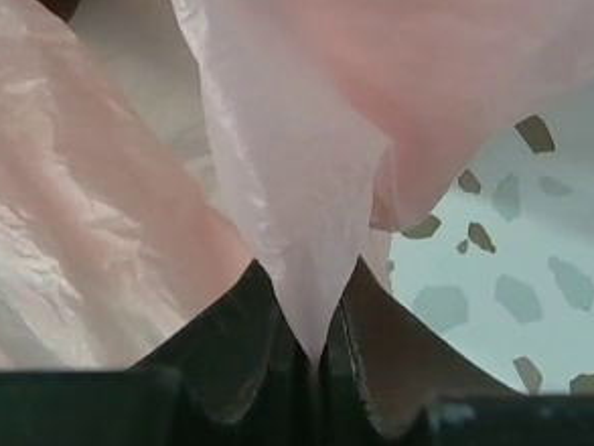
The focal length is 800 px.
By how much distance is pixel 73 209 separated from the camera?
0.690ft

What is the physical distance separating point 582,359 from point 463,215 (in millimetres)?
52

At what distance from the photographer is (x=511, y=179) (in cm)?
21.6

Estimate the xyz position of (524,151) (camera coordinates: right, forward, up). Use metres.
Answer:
(0.061, 0.211, 0.019)

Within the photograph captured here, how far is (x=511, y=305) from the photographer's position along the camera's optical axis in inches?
9.15

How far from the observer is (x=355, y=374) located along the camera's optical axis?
0.254ft

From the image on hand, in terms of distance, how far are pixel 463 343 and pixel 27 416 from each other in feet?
0.73

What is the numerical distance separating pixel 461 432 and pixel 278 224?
79mm

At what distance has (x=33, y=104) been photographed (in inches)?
8.58

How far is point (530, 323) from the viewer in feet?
0.76

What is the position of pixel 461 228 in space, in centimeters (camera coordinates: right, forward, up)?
(4.8, 23.1, -0.1)

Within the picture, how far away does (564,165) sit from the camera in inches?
8.12

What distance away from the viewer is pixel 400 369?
8.0 centimetres

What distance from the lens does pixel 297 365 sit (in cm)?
8.6

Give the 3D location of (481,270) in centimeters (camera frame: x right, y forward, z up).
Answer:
(5.4, 23.3, -1.4)

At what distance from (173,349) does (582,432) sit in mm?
59
